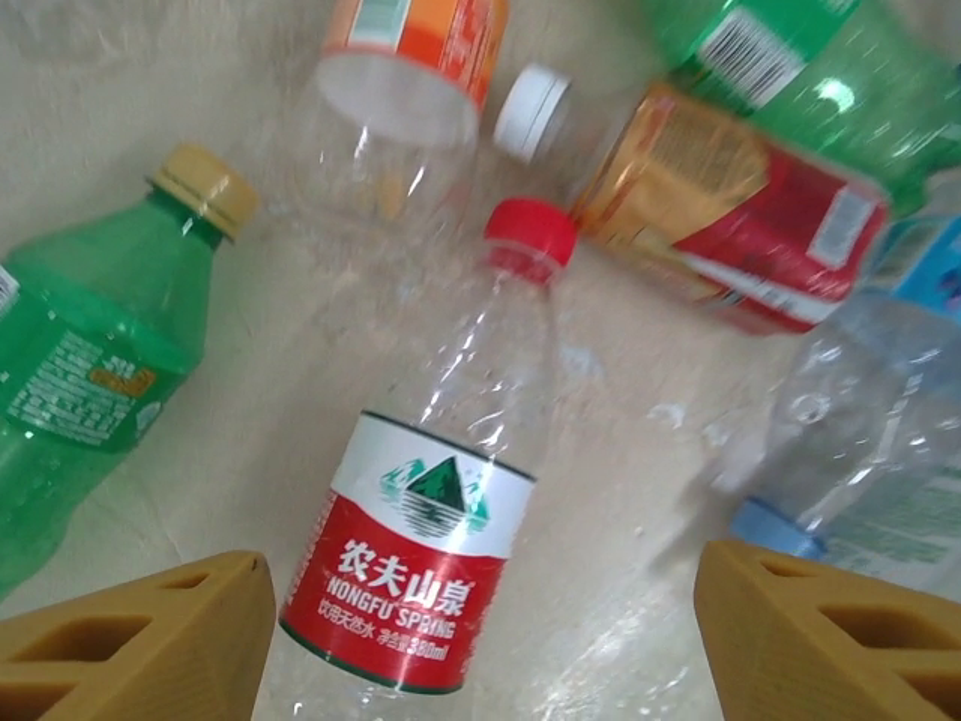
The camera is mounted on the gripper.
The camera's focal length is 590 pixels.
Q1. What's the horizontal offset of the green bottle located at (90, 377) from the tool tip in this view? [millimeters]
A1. left by 109 mm

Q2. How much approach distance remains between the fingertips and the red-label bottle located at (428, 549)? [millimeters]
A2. roughly 51 mm

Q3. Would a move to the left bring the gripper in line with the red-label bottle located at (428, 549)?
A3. yes

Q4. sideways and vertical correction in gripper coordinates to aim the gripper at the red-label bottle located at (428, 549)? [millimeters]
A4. left by 14 mm, down by 45 mm

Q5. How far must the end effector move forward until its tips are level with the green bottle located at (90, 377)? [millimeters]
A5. roughly 73 mm

